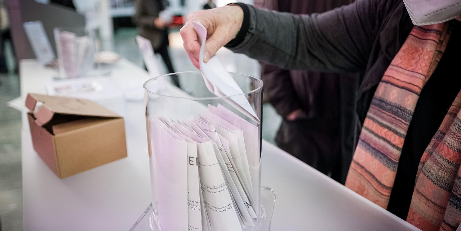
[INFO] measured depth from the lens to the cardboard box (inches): 29.1
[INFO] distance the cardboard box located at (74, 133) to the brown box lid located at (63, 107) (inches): 2.4
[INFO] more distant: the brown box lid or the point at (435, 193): brown box lid
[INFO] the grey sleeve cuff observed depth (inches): 31.2
